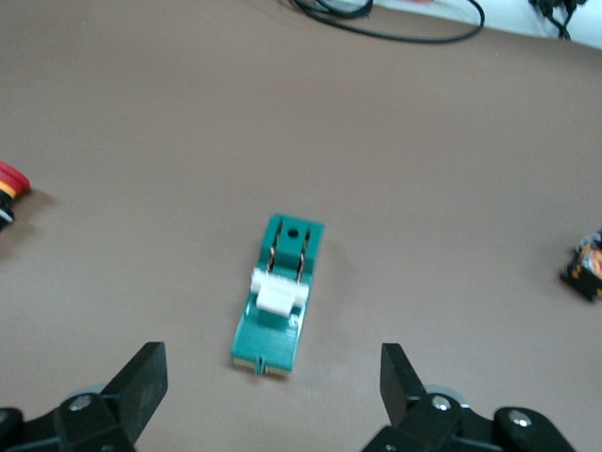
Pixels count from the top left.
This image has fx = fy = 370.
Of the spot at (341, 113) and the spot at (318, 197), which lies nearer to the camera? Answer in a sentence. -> I'd say the spot at (318, 197).
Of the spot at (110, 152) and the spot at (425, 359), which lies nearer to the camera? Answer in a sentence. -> I'd say the spot at (425, 359).
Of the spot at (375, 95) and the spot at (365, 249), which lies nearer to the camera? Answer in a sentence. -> I'd say the spot at (365, 249).
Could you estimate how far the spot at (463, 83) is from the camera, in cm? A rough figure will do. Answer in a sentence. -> I'd estimate 45 centimetres.
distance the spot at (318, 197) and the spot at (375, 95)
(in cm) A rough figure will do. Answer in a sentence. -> It comes to 16 centimetres.
